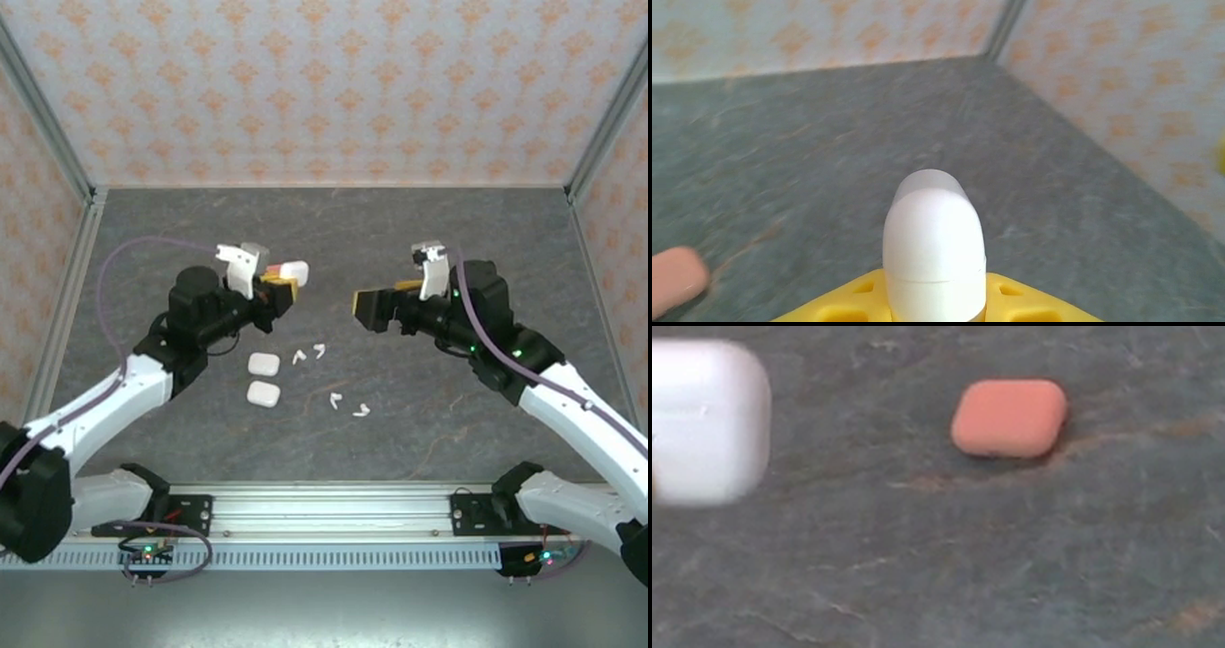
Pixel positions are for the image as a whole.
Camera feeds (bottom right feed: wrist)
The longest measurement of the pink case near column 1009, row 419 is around 6 cm.
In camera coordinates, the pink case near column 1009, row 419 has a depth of 44 cm.
